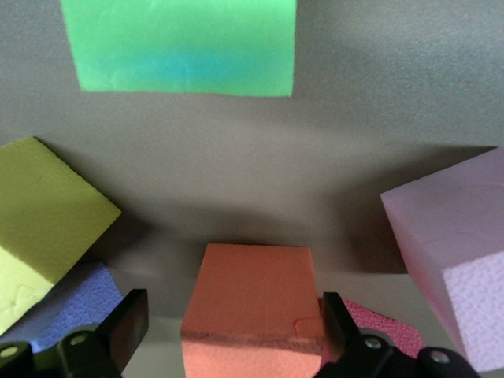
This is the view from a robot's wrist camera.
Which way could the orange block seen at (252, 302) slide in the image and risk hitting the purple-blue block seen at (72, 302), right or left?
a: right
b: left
b: left
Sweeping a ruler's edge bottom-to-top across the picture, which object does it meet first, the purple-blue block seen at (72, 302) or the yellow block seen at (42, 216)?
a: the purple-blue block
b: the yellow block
a: the purple-blue block
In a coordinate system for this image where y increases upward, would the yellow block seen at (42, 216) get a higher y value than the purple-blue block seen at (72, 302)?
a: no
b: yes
b: yes
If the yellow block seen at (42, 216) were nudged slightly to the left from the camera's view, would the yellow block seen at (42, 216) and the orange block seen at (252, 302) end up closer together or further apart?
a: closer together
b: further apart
b: further apart
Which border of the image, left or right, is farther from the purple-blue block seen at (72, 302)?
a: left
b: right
b: right
